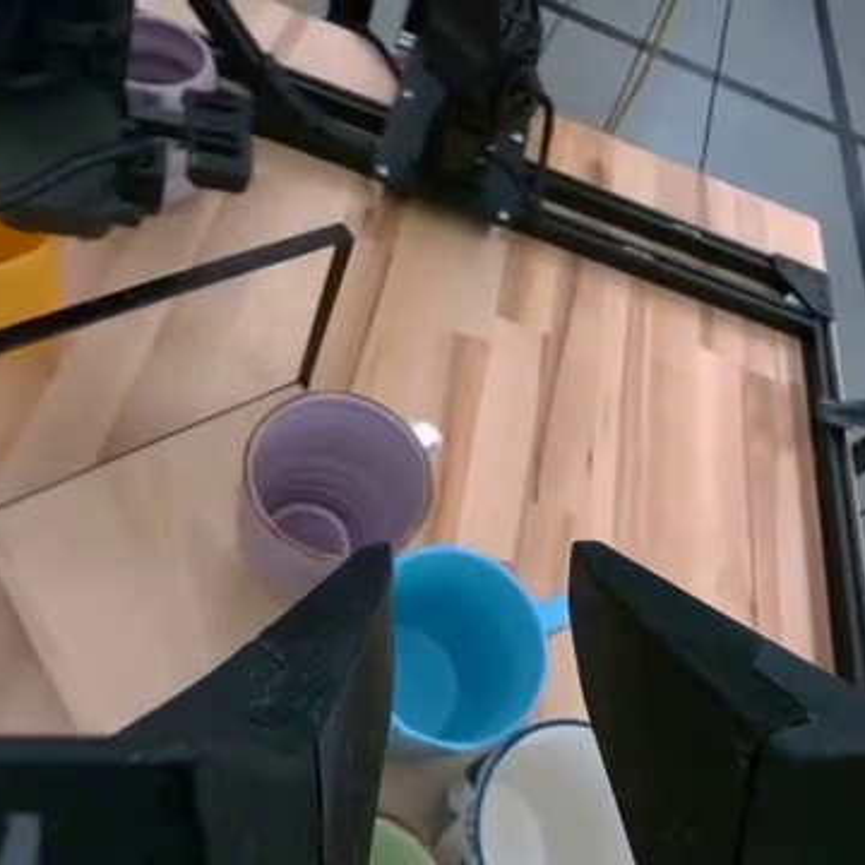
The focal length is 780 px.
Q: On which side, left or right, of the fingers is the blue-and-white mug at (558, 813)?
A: Right, I think.
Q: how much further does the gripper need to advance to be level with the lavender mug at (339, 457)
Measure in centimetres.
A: The lavender mug at (339, 457): 26.8 centimetres.
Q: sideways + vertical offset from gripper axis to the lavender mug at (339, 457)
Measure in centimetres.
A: To center the lavender mug at (339, 457) on the tool axis, the gripper moves 5.0 centimetres to the left and 9.1 centimetres down.
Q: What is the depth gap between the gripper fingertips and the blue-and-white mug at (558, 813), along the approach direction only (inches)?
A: Looks like 6.7 inches.
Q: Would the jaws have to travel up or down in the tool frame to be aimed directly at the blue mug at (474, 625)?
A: In the end effector's frame, the vertical direction toward the blue mug at (474, 625) is down.
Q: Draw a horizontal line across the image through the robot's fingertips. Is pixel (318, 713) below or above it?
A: In the image, pixel (318, 713) is below the robot's fingertips.
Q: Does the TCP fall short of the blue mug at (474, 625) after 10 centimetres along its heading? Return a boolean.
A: True
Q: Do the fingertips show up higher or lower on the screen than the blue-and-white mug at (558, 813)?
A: In the image, the fingertips appear higher than the blue-and-white mug at (558, 813).
